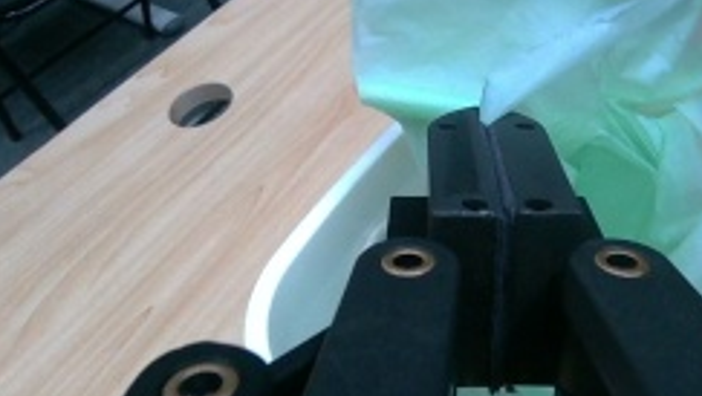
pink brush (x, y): no pink brush in this image
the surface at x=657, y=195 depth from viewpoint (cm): 15.2
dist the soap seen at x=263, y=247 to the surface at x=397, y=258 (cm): no soap in view
